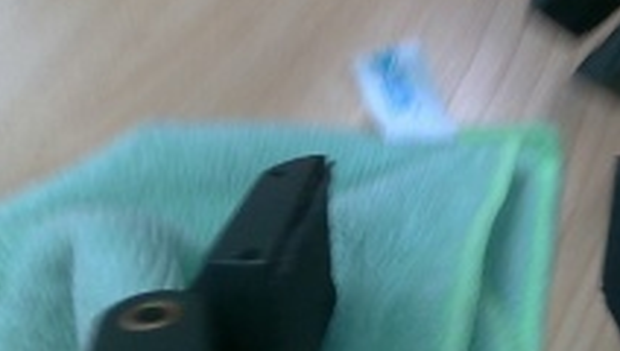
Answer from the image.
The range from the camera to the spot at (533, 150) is 18 centimeters.
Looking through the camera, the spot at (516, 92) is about 19 centimeters away.
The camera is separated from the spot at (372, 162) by 18 centimeters.
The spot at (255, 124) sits 20 centimeters from the camera.
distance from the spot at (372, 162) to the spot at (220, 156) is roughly 4 centimeters
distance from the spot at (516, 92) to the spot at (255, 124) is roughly 8 centimeters
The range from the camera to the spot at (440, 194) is 17 centimeters.
